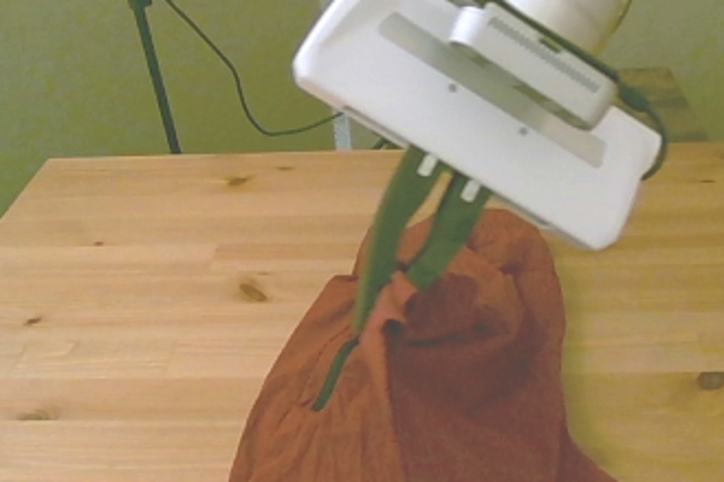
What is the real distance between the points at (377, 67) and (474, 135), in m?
0.06
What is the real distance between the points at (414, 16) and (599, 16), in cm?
10.2
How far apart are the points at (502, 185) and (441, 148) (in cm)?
4.0
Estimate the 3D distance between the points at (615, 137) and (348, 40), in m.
0.16
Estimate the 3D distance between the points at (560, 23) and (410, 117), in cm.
9.3
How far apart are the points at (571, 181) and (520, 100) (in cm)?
5.3
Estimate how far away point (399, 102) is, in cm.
45.6
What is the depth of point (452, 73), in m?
0.47
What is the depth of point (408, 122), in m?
0.46
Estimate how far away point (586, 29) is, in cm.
46.6
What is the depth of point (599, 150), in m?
0.48
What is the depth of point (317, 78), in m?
0.45
